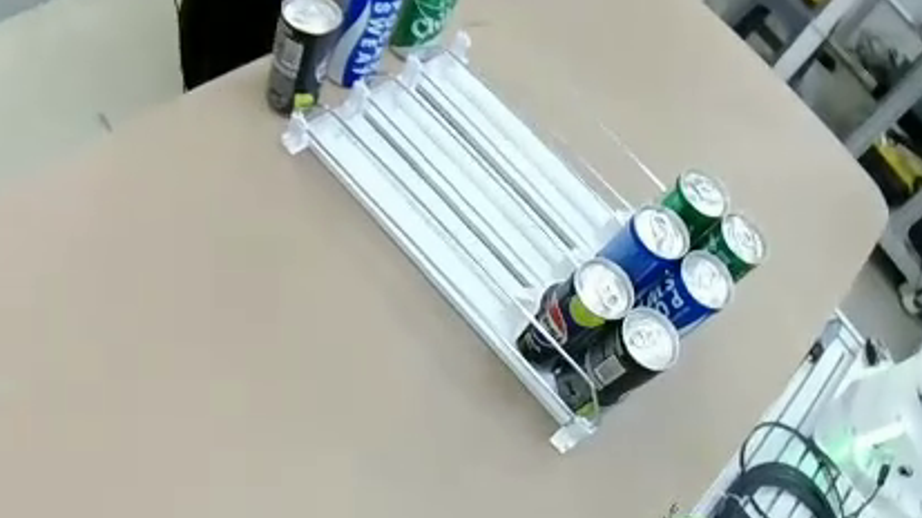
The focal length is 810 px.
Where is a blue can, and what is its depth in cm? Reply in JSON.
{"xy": [693, 291], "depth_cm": 60.6}
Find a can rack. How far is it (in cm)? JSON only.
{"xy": [494, 208], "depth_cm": 76.0}
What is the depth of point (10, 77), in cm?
173.9
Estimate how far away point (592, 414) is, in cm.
66.4
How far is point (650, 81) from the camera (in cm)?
93.1
